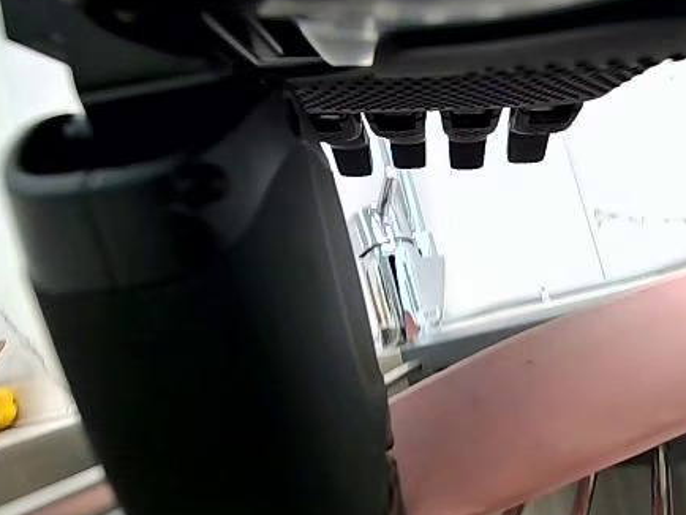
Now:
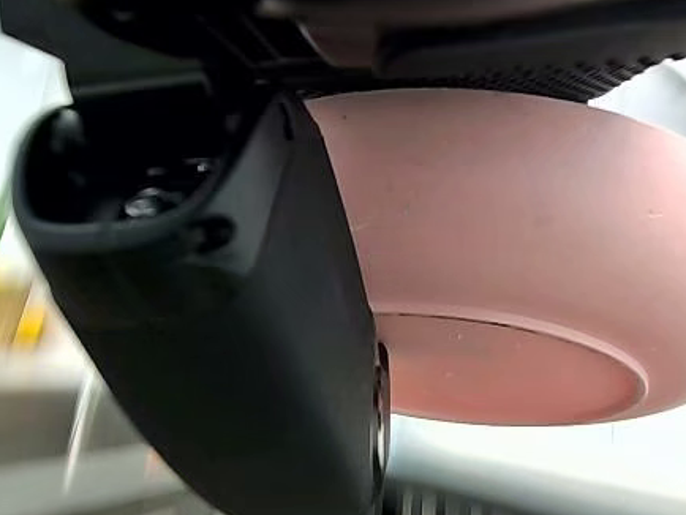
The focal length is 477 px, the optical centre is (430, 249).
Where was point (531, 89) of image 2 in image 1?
on the gripper
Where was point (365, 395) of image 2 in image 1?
on the gripper
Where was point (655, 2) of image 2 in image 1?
on the gripper
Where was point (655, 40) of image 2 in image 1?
on the gripper
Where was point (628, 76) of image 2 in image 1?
on the gripper
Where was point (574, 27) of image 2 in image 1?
on the gripper
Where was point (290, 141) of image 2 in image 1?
on the gripper
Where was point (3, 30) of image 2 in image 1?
on the gripper
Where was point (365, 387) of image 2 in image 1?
on the gripper
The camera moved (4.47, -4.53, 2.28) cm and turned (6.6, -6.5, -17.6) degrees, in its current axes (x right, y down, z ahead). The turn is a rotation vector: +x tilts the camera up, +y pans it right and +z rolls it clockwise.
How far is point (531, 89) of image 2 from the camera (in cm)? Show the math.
Same point in image 1: it moves with the camera, so can't triangulate
Depth by eye ≈ 8.0 cm
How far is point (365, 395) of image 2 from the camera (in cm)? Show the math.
Same point in image 1: it moves with the camera, so can't triangulate
Depth by eye ≈ 8.6 cm
